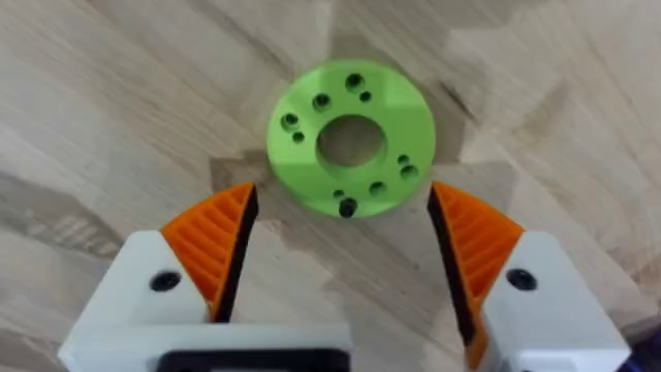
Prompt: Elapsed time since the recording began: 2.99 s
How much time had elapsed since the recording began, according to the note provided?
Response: 2.99 s

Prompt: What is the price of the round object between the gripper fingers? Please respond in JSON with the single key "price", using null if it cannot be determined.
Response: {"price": null}

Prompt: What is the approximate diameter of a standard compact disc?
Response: About 12 centimetres

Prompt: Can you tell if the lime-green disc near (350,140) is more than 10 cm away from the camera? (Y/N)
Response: Y

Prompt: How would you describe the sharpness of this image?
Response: The image is somewhat soft and blurry, with little fine detail.

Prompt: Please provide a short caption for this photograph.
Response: Gripper above a green disc

